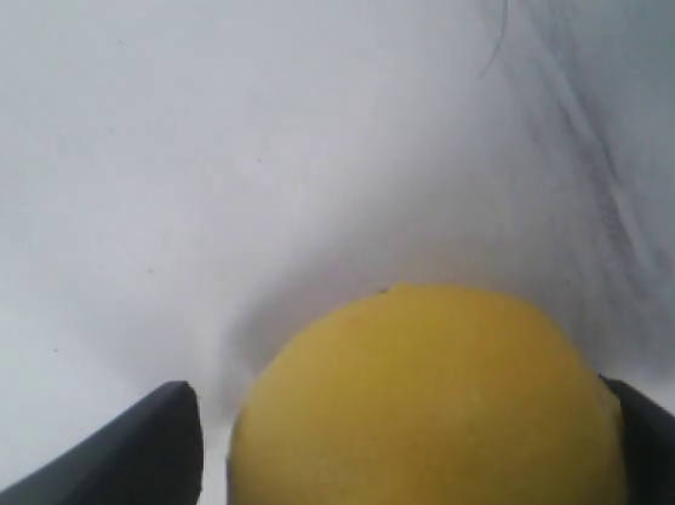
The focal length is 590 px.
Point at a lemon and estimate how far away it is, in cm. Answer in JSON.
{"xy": [427, 436], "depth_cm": 8.1}
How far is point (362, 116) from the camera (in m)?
0.12
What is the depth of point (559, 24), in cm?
11.3
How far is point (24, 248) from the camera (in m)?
0.12
